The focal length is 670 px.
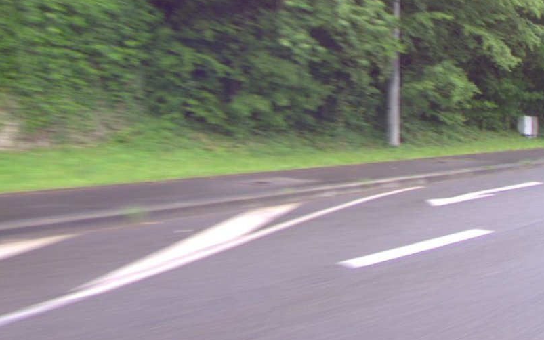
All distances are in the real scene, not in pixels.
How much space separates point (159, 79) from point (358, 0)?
7.02m

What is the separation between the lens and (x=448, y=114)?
27.0 m

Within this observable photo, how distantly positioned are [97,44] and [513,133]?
1987cm

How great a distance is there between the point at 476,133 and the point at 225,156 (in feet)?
47.8

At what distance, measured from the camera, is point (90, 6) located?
1606 centimetres

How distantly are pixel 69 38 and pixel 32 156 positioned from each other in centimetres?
347

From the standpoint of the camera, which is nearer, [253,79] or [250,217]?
[250,217]

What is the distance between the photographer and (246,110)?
59.8 ft

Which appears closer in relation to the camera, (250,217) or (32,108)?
(250,217)

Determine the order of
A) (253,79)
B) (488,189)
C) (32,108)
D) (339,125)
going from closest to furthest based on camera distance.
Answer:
(488,189), (32,108), (253,79), (339,125)

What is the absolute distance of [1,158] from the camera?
1331cm

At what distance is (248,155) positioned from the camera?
17509 millimetres

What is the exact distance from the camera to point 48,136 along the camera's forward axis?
1601cm

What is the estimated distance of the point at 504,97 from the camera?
1183 inches

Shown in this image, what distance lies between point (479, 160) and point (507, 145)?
6378 mm

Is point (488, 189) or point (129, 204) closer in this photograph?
point (129, 204)

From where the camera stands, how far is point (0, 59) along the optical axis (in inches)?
579

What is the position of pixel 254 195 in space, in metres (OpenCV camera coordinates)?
(-0.30, 0.37, 10.66)

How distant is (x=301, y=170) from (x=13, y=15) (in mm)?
7520

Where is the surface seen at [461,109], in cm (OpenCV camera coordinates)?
(766, -243, 2866)

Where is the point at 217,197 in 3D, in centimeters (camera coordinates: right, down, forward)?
(-84, 40, 1024)

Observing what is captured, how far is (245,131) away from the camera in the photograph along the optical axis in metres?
19.0

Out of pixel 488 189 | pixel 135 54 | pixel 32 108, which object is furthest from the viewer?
pixel 135 54
